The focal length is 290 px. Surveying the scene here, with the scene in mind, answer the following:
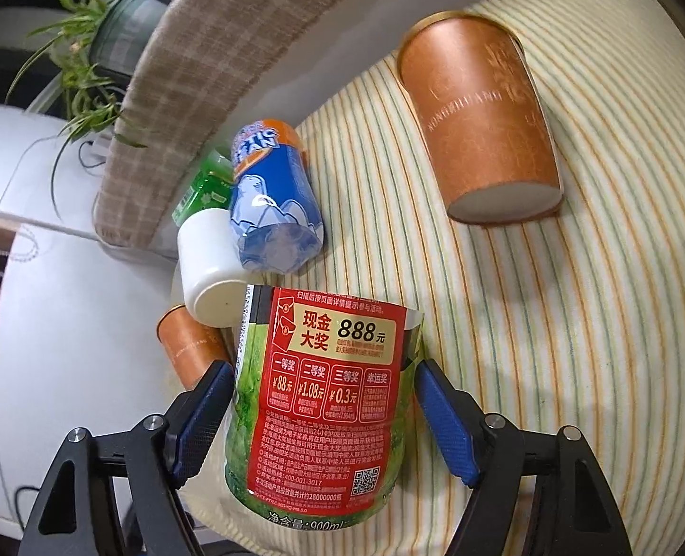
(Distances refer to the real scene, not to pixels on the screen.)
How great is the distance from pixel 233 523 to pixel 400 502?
0.234 metres

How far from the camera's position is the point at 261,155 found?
19.8 cm

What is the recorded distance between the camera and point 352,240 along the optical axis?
0.629 ft

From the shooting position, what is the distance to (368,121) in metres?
0.206

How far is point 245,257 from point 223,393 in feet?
0.364

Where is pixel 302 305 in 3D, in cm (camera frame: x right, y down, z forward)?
(-1.2, 0.9, 8.8)

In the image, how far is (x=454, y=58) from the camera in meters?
0.085

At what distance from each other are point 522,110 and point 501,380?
110 mm

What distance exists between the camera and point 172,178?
36.2 centimetres

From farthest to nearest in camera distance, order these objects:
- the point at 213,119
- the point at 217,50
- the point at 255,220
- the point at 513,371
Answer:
the point at 213,119 > the point at 217,50 > the point at 255,220 > the point at 513,371

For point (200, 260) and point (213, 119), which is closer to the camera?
point (200, 260)

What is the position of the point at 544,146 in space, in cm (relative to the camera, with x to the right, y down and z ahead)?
(7.3, -4.7, 7.8)

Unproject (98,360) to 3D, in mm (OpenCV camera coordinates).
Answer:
(-451, 151, 383)

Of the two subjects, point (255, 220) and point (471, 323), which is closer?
point (471, 323)

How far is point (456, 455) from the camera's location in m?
0.070

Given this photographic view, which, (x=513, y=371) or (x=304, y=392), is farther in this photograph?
(x=513, y=371)

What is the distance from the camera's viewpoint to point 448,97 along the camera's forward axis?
0.090 meters

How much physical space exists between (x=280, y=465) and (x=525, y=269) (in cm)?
12.7

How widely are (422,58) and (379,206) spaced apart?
99mm

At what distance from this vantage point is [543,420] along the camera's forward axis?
3.60 inches

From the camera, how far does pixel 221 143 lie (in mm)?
328

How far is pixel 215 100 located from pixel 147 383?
0.505 m

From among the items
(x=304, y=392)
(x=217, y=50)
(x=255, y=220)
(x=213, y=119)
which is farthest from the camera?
(x=213, y=119)
